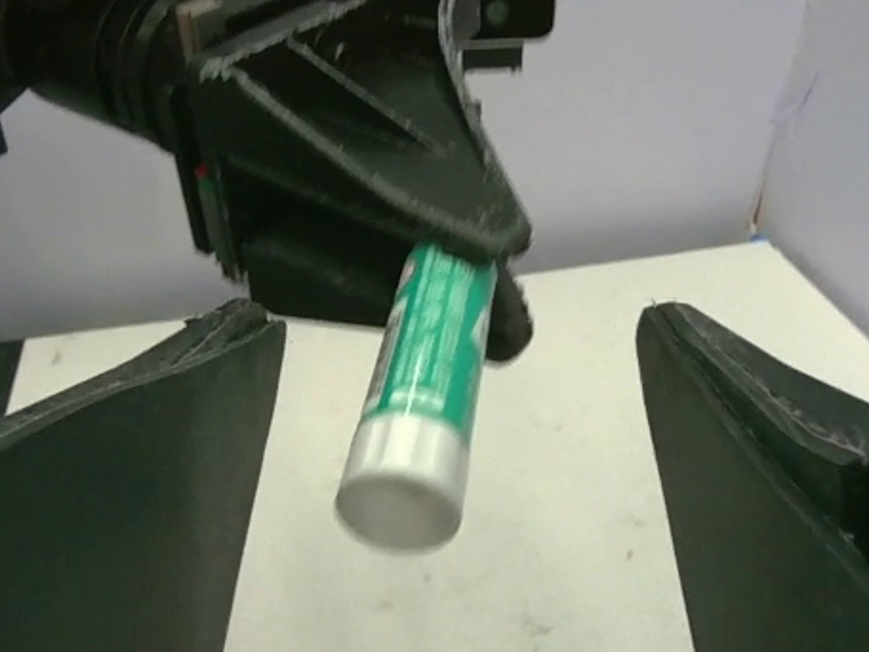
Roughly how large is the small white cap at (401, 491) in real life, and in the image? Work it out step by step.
True span ≈ 2.2 cm
Edges: (390, 550), (417, 416)
Span in the image = √((417 - 390)² + (550 - 416)²) = 137 px
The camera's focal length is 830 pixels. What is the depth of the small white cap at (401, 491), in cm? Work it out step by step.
Depth = focal length × true span / span in the image = 830 × 2.2 / 137 = 13.3 cm
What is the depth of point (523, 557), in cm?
52.2
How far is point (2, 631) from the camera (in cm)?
6.6
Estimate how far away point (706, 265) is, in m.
0.81
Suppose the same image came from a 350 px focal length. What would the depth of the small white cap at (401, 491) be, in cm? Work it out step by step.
Depth = focal length × true span / span in the image = 350 × 2.2 / 137 = 5.6 cm
